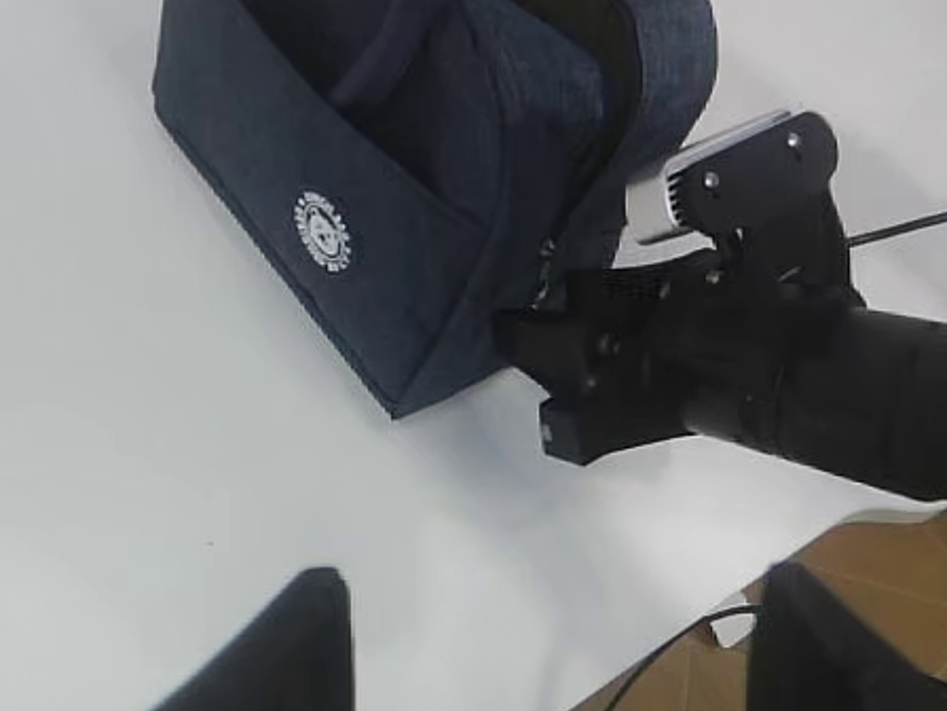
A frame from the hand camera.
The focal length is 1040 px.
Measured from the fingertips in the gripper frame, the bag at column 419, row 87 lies 44 mm left, 33 mm up and 265 mm forward.
